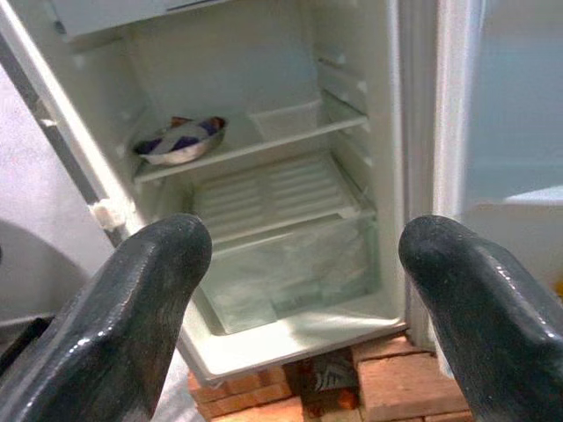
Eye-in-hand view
Depth-wise, the point at 202,179 exceeds the point at 486,358 by 799 millimetres.
The camera is separated from the point at 166,274 by 75 millimetres.
From where the picture was taken, the point at 157,132 is about 646 millimetres away.
Measured from the camera, the point at 467,192 is 401 millimetres away.
The z-distance from the camera to the point at 379,375 is 703 millimetres.
Taking depth into account, the point at 157,132 and the point at 166,274 are 625 millimetres apart.
Going straight from the point at 136,128 to the point at 467,192 covers 536 millimetres.
